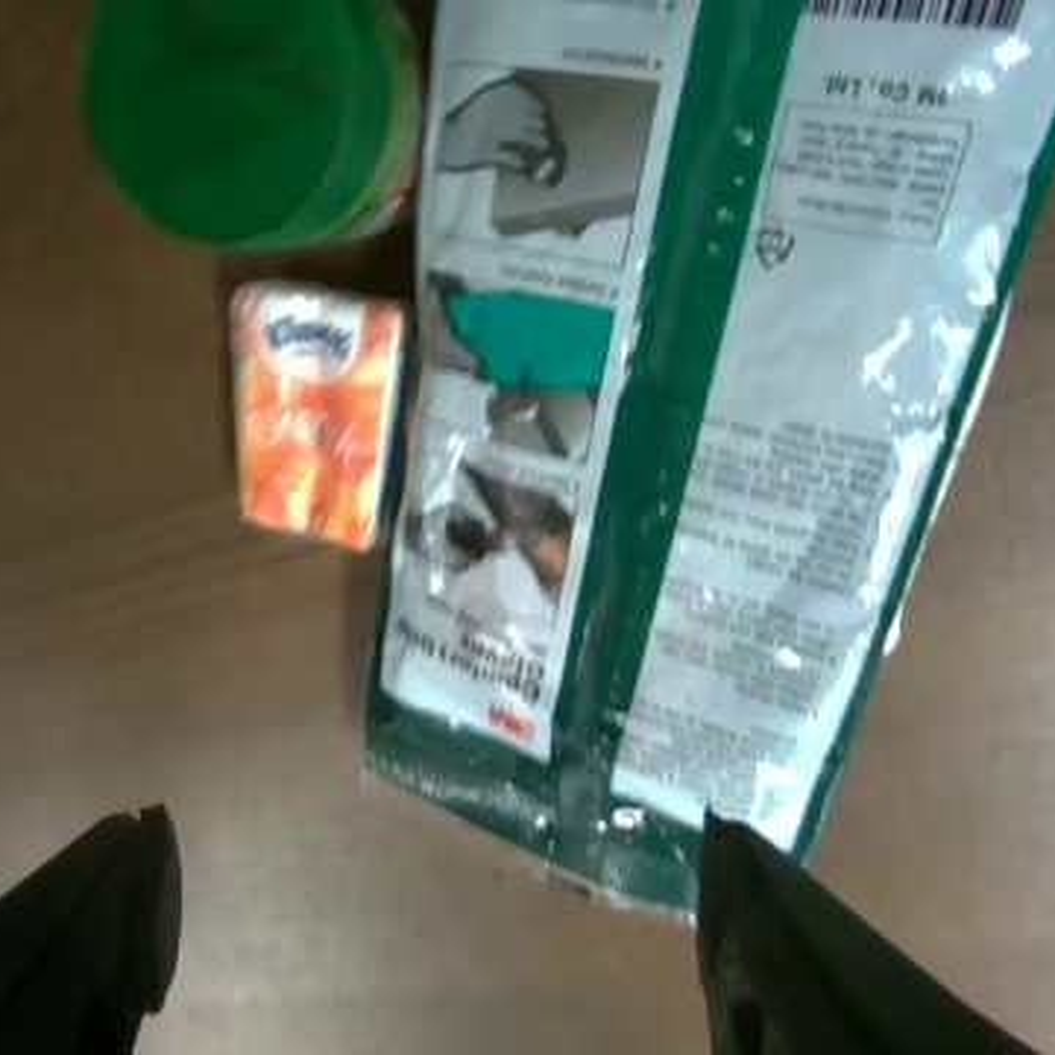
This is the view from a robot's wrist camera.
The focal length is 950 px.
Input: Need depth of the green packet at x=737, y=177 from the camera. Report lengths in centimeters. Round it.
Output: approximately 20 cm
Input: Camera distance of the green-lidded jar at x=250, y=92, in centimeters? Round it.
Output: approximately 20 cm
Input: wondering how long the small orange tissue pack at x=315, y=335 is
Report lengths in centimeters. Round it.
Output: approximately 7 cm
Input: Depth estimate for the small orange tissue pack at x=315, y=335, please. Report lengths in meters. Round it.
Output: approximately 0.27 m
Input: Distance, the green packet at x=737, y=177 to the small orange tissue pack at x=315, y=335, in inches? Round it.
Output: approximately 5 in
